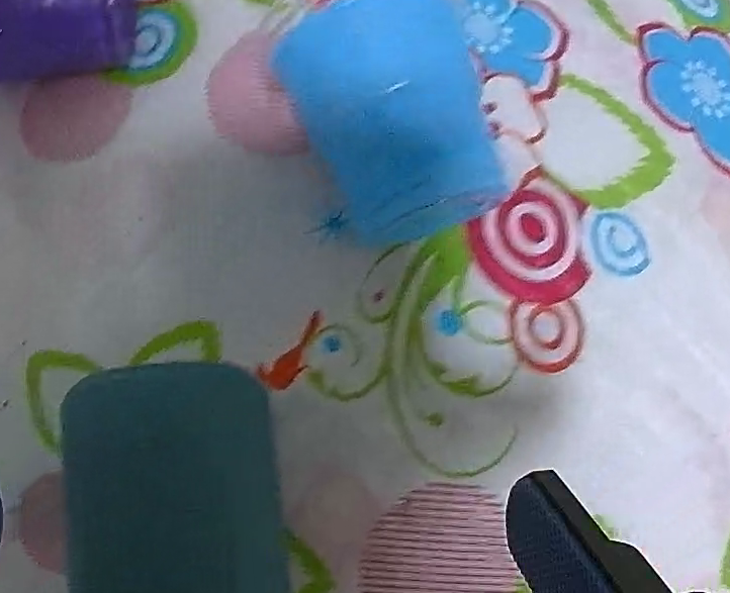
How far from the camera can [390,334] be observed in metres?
0.221

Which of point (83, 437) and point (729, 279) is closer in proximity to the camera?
point (83, 437)

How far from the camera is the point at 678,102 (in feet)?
0.838

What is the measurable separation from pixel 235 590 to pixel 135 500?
0.118ft

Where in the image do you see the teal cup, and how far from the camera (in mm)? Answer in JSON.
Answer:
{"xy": [176, 547], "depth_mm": 148}

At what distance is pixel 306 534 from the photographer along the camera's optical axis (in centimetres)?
20.1

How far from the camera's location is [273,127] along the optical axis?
9.50 inches

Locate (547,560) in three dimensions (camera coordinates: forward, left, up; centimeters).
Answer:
(9.9, -3.3, -4.5)

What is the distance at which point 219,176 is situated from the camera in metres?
0.234

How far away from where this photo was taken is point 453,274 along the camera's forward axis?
0.747ft

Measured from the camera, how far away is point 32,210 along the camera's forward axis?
0.228 m

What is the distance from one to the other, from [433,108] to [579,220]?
0.285 ft

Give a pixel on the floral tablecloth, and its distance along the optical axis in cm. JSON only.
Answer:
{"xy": [712, 255], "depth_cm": 23.5}

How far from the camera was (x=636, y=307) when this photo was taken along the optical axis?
0.746ft

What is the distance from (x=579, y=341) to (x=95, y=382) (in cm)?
16.8

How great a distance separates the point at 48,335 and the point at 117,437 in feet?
0.269

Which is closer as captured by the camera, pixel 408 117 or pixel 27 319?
pixel 408 117

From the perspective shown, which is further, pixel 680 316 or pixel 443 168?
pixel 680 316

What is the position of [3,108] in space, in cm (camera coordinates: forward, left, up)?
(24.1, 16.2, 8.8)
